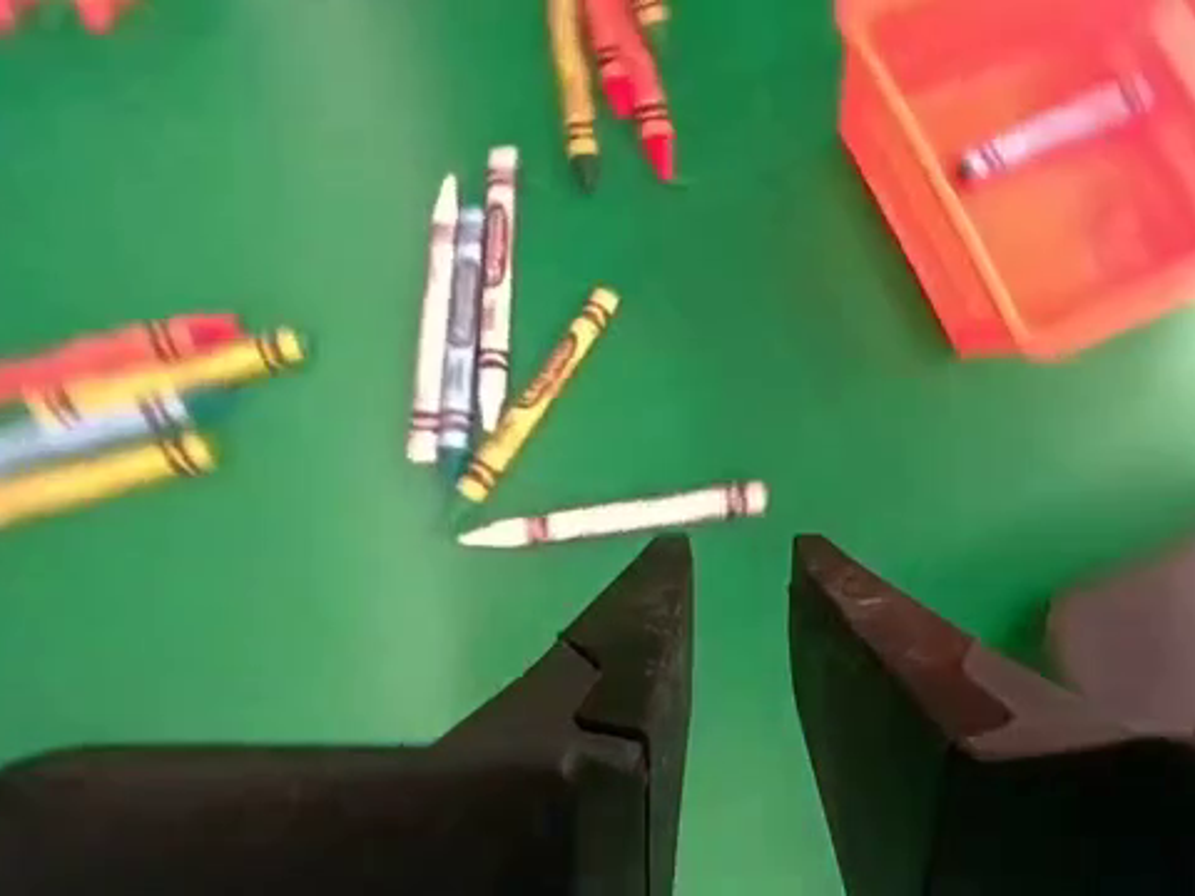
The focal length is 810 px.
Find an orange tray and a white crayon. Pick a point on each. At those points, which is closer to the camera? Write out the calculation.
Orange tray: pixel (1134, 150), depth ≈ 29.1 cm
White crayon: pixel (611, 518), depth ≈ 25.1 cm
Comparison: 25.1 < 29.1
Answer: white crayon
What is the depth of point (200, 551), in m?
0.24
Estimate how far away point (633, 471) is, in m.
0.26
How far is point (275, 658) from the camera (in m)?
0.23
